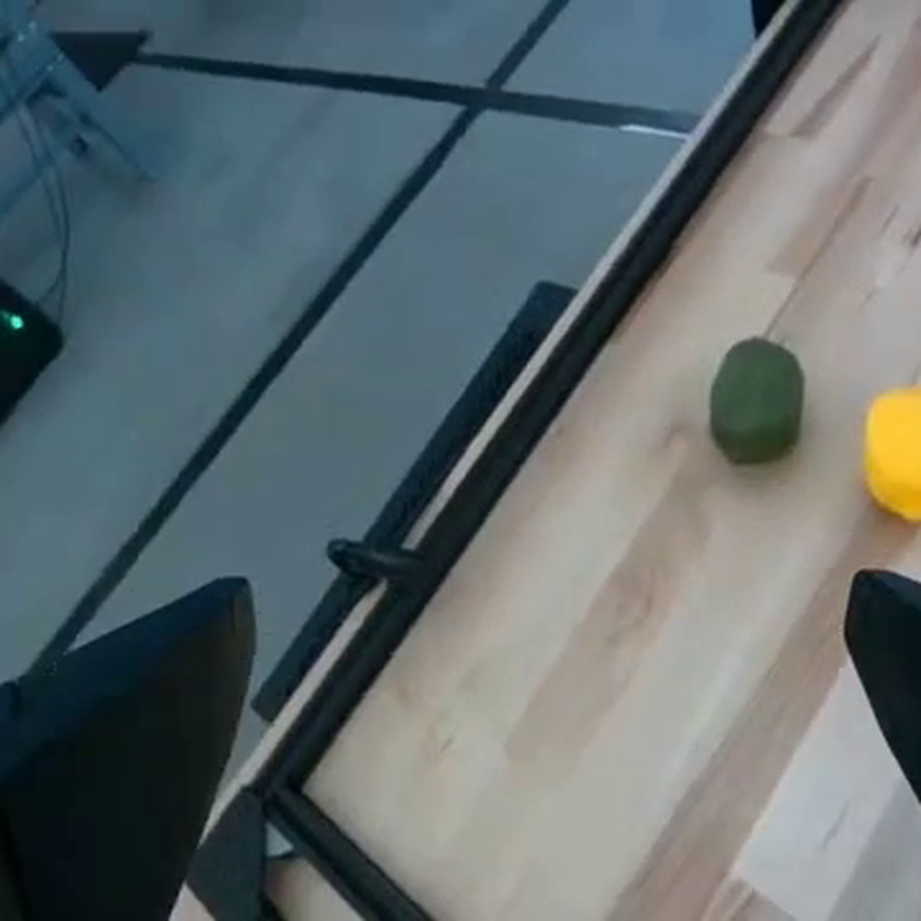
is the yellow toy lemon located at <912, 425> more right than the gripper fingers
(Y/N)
Y.
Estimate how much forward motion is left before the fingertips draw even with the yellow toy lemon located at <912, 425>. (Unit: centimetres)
I'd say 29.2 centimetres.
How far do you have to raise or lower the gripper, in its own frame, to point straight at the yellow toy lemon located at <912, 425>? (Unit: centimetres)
The gripper should go 6.3 centimetres down.
